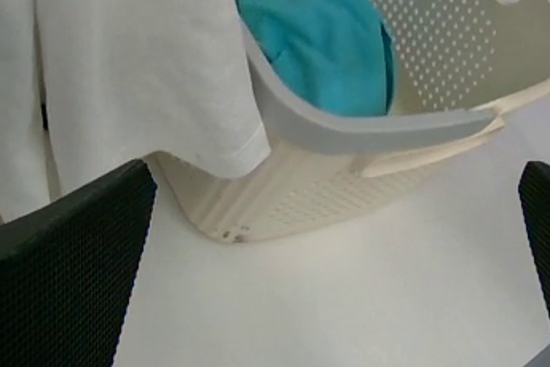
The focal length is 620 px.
To get the basket at pixel (502,31) out of the picture by the shortest sideways route, do I slide it right or left?
Answer:
Right
After a top-bottom mirror of this image, would the part of the basket at pixel (502,31) sit in the right or left half?
Answer:
Right
